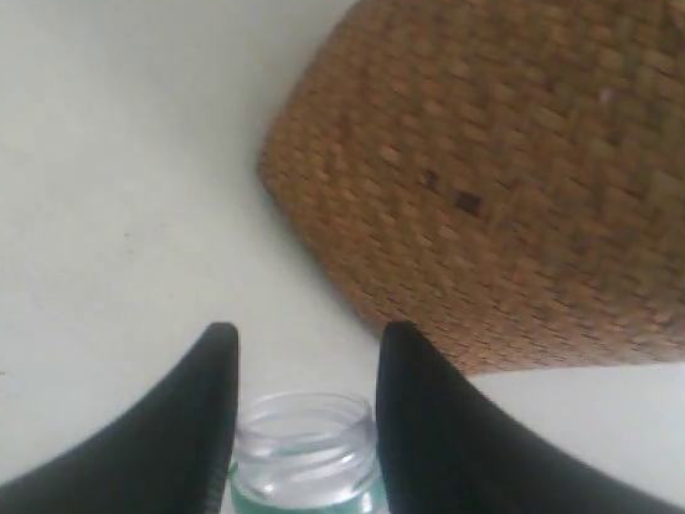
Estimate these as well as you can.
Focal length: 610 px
which one closer to camera, the spot at pixel [22, 124] or the spot at pixel [407, 394]?
spot at pixel [407, 394]
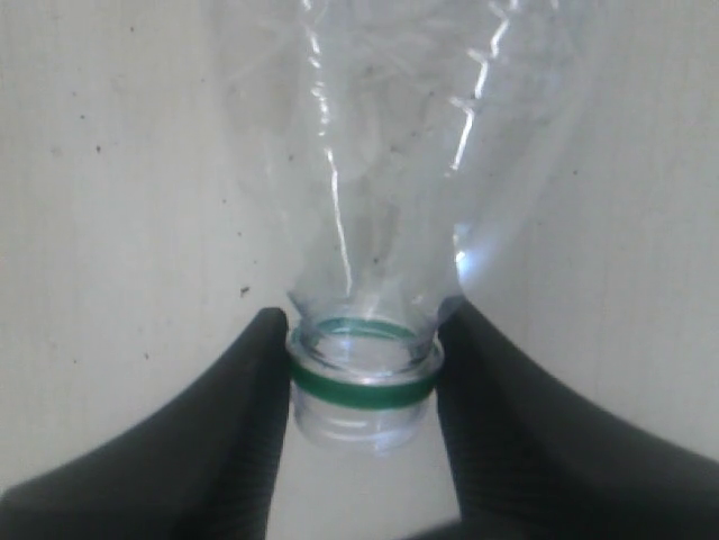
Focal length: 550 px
which one closer to camera, the spot at pixel [492, 311] or the spot at pixel [190, 430]?
spot at pixel [190, 430]
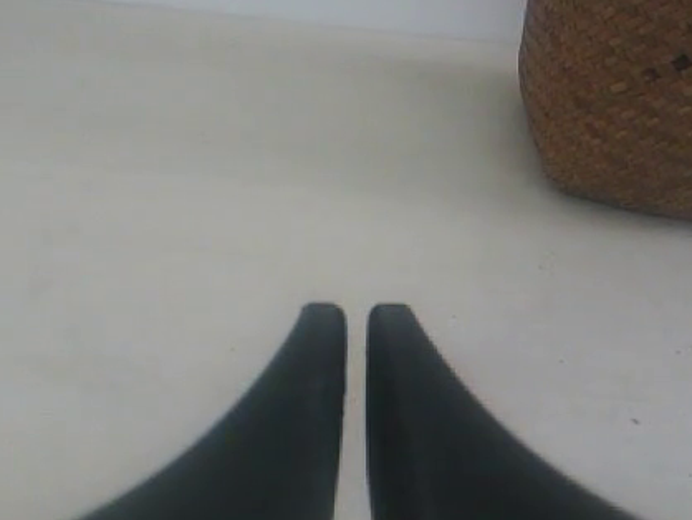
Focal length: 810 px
which one closer to camera, the spot at pixel [459, 345] or the spot at pixel [298, 143]?
spot at pixel [459, 345]
